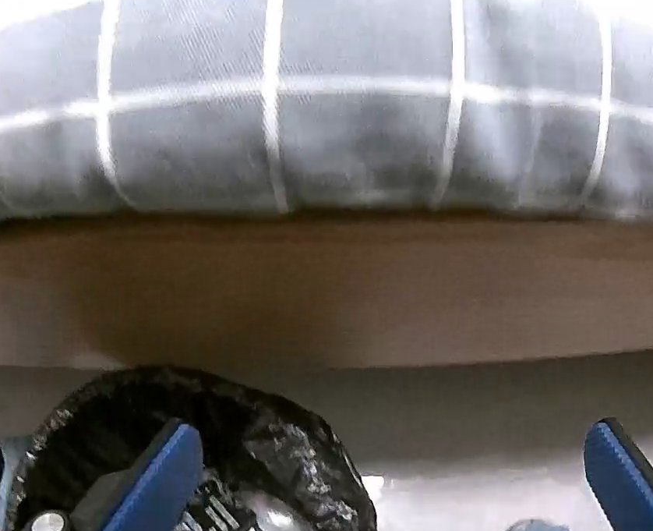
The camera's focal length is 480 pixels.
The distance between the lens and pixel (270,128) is 12.3 centimeters.
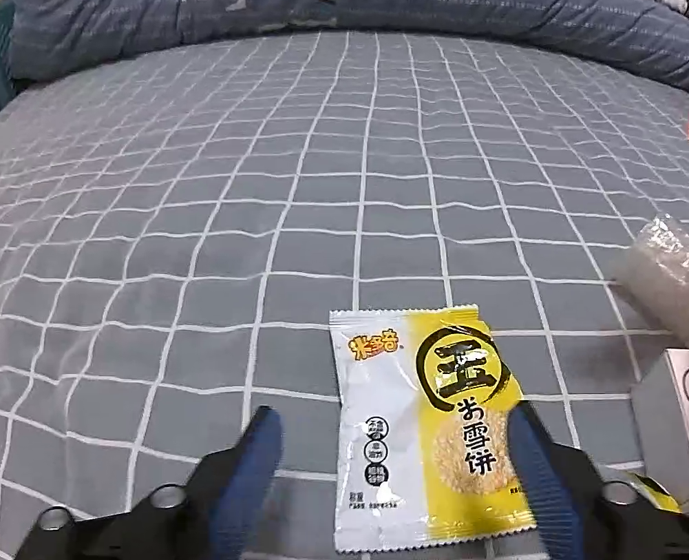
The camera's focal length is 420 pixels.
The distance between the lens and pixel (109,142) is 39.7 centimeters.
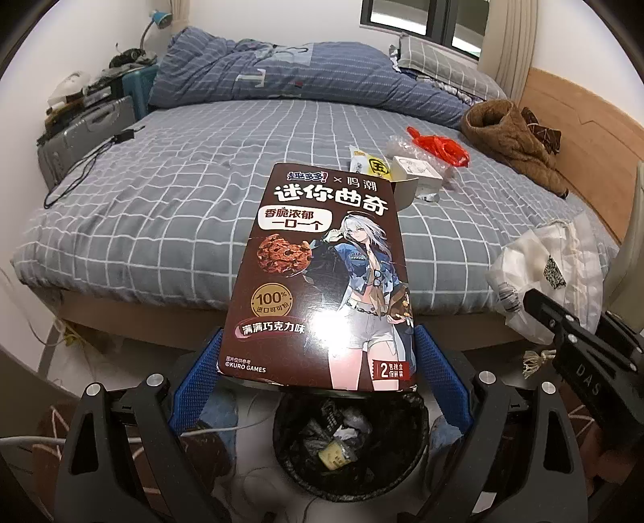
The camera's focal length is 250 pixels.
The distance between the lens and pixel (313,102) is 87.4 centimeters.
